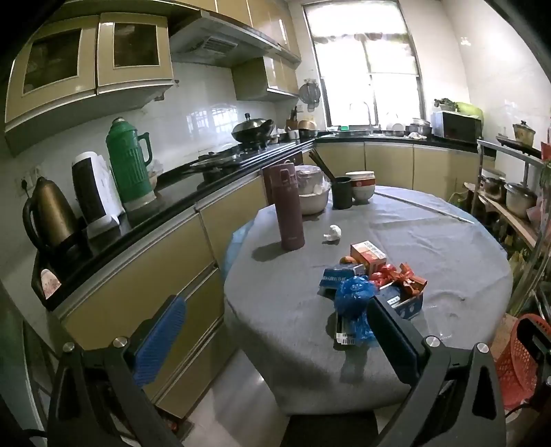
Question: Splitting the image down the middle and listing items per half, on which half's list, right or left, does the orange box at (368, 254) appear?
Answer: right

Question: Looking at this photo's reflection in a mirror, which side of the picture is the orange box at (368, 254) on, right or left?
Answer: left

